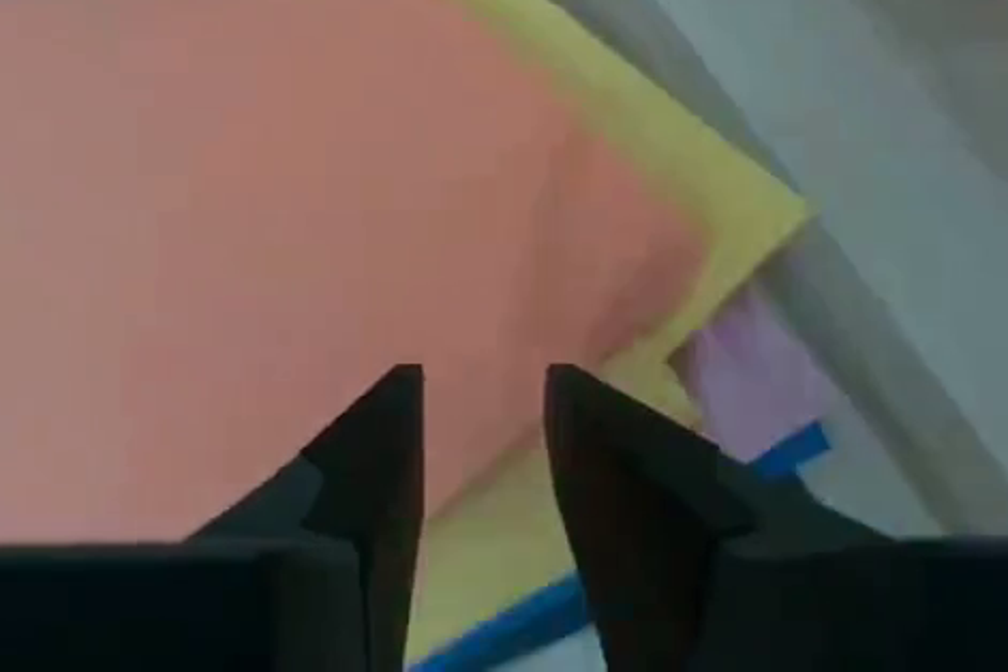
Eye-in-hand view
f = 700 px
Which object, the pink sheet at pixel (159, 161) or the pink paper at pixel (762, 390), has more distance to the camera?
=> Farther: the pink sheet
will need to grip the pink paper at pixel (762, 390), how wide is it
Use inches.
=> Around 0.8 in, I'd say.
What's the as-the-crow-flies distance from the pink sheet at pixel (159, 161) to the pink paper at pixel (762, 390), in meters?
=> Approximately 0.141 m.
